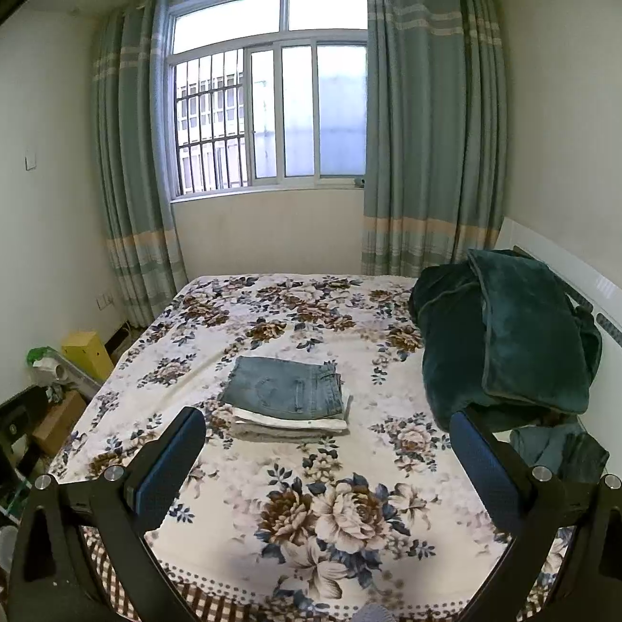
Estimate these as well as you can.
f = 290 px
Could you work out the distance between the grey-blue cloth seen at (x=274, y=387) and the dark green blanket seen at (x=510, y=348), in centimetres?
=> Roughly 66.2 centimetres.
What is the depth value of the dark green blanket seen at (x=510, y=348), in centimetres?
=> Maybe 68.2 centimetres.
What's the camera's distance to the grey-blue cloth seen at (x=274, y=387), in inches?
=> The grey-blue cloth seen at (x=274, y=387) sits about 31.1 inches away.
